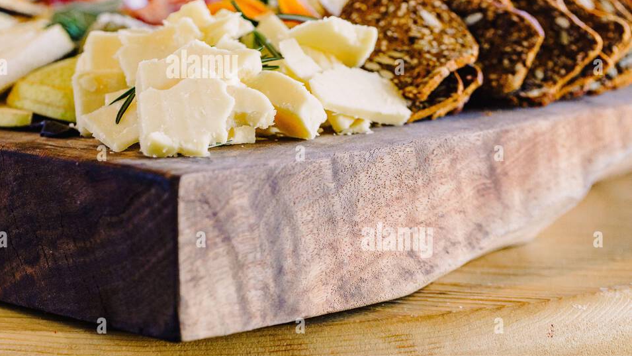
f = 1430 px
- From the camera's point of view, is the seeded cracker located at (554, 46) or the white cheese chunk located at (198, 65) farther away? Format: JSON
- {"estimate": "seeded cracker"}
